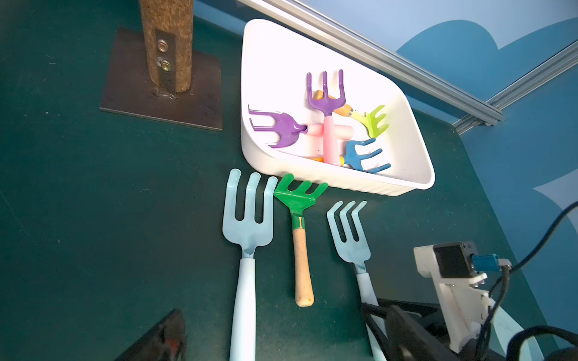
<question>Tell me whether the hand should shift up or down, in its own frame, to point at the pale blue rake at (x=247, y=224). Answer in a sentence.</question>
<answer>The gripper should go down.</answer>
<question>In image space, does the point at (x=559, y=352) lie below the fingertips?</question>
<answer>Yes.</answer>
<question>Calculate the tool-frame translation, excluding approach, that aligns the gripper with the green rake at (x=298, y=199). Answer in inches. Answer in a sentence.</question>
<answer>Move the gripper 0.7 inches to the right and 2.3 inches down.</answer>
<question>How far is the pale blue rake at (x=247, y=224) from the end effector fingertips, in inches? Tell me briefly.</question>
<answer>Roughly 6.6 inches.</answer>
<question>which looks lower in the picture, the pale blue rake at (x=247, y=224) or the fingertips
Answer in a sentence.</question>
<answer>The fingertips are lower in the picture.</answer>
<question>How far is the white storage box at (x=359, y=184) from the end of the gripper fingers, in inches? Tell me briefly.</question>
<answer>Close to 10.4 inches.</answer>
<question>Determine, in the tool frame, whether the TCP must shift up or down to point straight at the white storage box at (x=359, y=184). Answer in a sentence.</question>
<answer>Go down.</answer>
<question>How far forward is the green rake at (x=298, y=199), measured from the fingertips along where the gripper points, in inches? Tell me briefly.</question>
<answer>About 7.8 inches along the axis.</answer>
